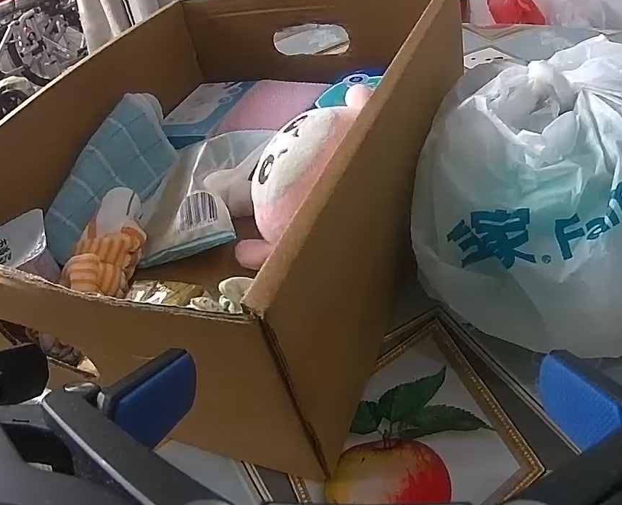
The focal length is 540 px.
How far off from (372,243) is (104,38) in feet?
5.825

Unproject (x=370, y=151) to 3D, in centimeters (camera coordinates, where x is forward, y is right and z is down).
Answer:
(23.0, 2.5, -4.4)

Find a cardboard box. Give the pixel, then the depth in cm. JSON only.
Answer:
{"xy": [315, 352], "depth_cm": 19.5}

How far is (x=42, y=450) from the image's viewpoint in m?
0.078

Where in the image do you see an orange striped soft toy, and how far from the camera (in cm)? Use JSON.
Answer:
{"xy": [105, 269], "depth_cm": 31.1}

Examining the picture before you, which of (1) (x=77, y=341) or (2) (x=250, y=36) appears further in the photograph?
(2) (x=250, y=36)

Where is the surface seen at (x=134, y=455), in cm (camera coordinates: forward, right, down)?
(7.0, -2.5, 2.8)

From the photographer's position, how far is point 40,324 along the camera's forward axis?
22.0 cm

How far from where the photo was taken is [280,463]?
0.228 meters

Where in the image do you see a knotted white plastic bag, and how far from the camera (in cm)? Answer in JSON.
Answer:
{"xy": [598, 207], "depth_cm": 20.9}

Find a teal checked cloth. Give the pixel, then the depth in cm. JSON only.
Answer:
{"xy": [112, 178], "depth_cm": 39.3}

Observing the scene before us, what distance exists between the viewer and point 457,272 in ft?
0.838

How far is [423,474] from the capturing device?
23.2 centimetres

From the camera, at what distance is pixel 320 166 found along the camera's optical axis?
282mm

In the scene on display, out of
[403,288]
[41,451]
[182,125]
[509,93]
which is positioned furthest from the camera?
[182,125]

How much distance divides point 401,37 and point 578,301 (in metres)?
0.328

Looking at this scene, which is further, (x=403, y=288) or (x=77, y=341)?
(x=403, y=288)

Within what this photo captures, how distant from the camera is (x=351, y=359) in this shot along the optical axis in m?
0.239

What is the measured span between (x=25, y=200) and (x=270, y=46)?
0.908 feet

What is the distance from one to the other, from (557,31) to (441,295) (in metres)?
0.510

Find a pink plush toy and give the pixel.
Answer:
(286, 193)

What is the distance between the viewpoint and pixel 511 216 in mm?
223
